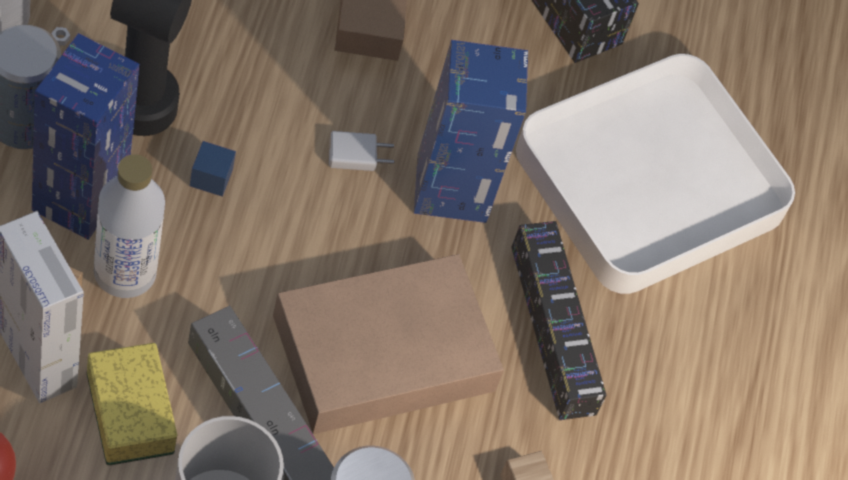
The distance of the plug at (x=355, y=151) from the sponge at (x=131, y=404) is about 0.4 meters.
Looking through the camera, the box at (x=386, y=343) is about 2.1 meters away.
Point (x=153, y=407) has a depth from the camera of 2.0 meters.
